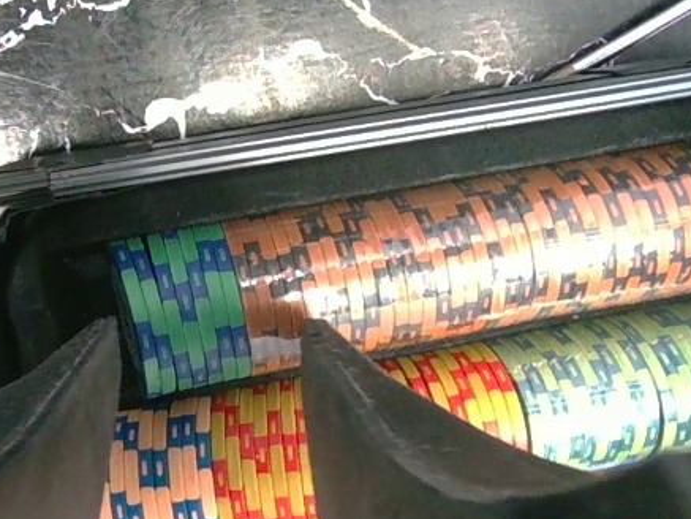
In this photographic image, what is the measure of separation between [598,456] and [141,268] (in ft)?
0.404

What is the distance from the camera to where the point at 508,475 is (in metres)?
0.072

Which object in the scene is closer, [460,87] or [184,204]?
[184,204]

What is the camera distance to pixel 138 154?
132 millimetres

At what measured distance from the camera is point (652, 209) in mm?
174

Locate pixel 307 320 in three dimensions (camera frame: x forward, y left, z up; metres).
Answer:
(0.142, 0.008, -0.012)

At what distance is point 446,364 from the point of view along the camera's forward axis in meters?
0.182

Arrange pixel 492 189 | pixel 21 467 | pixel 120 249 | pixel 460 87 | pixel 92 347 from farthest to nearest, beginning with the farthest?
pixel 460 87 > pixel 492 189 > pixel 120 249 > pixel 92 347 > pixel 21 467

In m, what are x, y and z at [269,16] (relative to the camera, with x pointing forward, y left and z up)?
(0.180, 0.020, 0.065)

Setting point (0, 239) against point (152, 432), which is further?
point (152, 432)

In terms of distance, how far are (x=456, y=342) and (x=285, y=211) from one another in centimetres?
6.1

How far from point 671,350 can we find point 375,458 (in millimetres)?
134

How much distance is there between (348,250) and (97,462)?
0.071m

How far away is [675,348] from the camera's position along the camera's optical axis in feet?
0.628

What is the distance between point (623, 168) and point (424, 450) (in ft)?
0.395

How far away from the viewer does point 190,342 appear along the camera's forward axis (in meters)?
0.146

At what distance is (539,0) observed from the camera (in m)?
0.202

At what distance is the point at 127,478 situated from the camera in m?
0.152

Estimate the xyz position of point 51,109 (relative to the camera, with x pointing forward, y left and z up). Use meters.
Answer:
(0.168, 0.077, 0.039)

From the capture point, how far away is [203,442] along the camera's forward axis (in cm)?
15.9

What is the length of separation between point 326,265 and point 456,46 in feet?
0.271

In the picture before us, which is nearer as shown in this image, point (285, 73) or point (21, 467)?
point (21, 467)

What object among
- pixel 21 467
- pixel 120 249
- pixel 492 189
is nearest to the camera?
pixel 21 467
